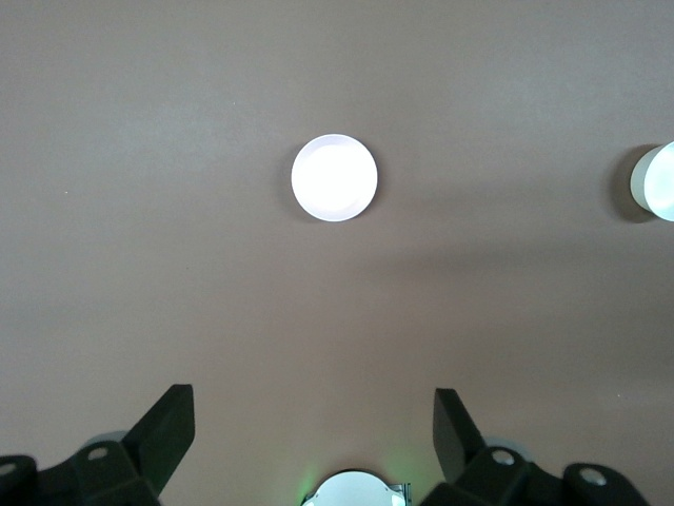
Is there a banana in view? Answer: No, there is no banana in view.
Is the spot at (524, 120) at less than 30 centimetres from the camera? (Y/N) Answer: N
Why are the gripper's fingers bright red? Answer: The gripper's fingers are actually black, not bright red.
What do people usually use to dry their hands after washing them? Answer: A towel.
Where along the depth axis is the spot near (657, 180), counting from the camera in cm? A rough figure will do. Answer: 56 centimetres
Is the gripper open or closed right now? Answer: It is open.
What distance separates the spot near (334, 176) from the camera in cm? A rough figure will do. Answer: 59 centimetres
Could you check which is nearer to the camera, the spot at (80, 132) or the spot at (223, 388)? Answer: The spot at (80, 132)
